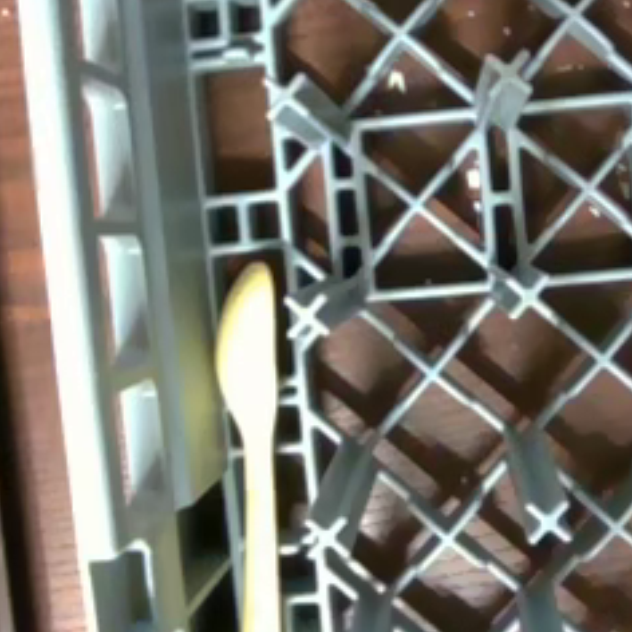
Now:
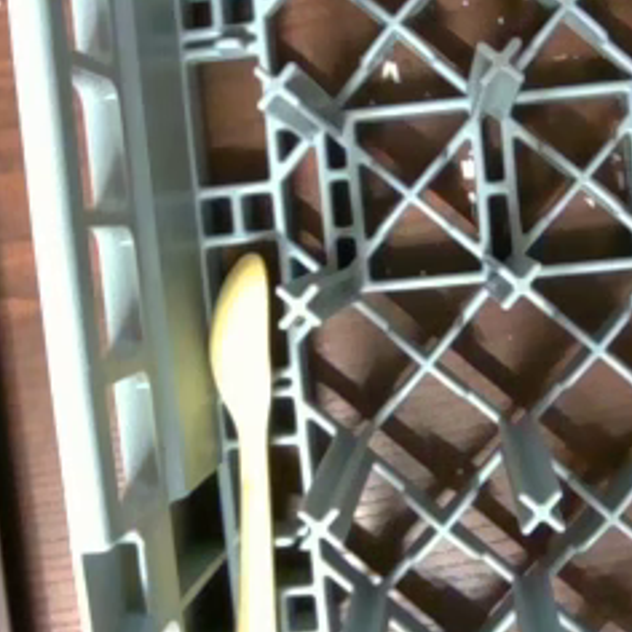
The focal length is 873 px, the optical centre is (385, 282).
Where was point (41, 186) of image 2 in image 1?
[50, 194]
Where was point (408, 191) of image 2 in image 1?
[414, 200]
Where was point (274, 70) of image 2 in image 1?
[282, 80]
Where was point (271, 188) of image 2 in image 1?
[277, 197]
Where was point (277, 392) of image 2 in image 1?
[282, 400]
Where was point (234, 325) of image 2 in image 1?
[240, 334]
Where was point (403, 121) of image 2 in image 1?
[409, 131]
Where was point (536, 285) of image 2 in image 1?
[543, 295]
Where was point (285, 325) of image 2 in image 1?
[293, 334]
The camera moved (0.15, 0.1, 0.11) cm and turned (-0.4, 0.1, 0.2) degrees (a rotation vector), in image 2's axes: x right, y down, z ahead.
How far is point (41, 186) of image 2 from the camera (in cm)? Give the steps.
In image 1: (50, 194)
Lens distortion: small
With the camera's turn undone = (50, 194) rotated by (0.4, -0.1, -0.2) degrees = (48, 189)
Parallax in x = 48 − 41 = 7 px, too small to triangulate
Depth ≈ 20.1 cm
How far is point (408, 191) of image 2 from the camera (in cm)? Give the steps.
In image 1: (414, 200)
Lens distortion: small
With the camera's turn undone = (414, 200) rotated by (0.4, -0.1, -0.2) degrees = (412, 194)
Parallax in x = 412 − 408 = 4 px, too small to triangulate
Depth ≈ 26.9 cm
